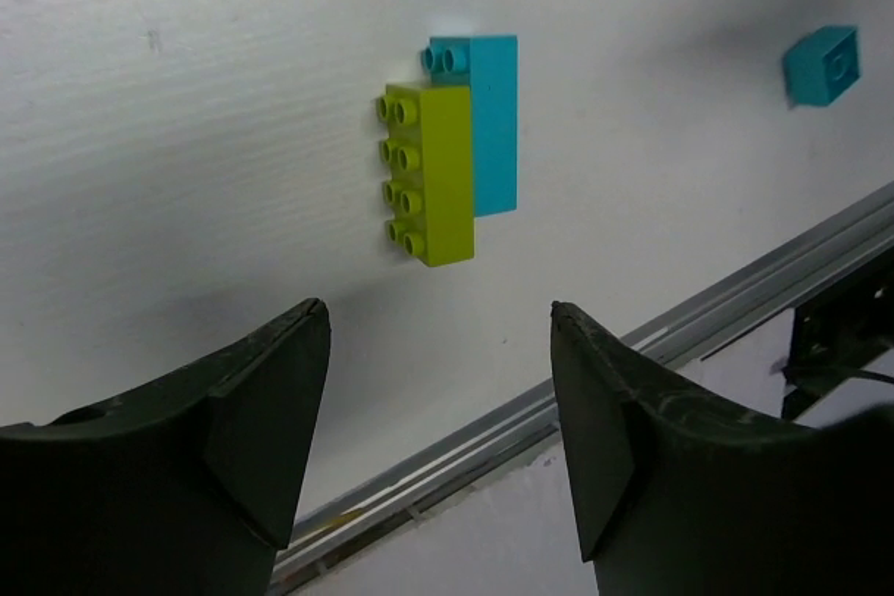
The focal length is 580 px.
**Question:** The cyan lego @ [824, 63] would linger in the frame longest under a pan in which direction, right or left?
**Answer:** right

**Question:** If the photo were rotated 180 degrees, would the lime green lego @ [426, 149] be to the left or right of the cyan lego @ [824, 63]?
**Answer:** right

**Question:** If pixel size alone were used to judge real size, would that method overestimate or underestimate the lime green lego @ [426, 149] relative to the cyan lego @ [824, 63]?
**Answer:** overestimate

